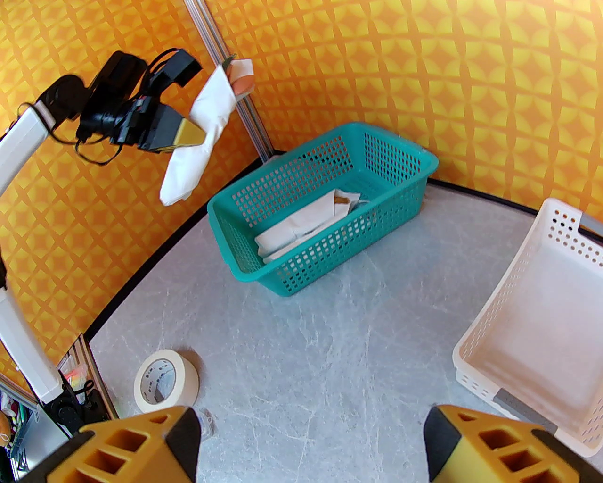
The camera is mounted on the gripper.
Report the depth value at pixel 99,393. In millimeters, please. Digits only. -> 486
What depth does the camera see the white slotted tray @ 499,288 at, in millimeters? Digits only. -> 294
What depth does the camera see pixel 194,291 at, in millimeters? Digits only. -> 584
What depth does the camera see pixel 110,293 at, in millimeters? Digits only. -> 691
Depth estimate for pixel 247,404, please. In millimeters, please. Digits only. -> 398
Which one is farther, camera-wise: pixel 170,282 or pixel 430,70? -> pixel 170,282
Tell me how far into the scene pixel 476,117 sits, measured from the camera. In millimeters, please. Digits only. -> 414
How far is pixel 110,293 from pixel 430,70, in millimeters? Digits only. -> 851
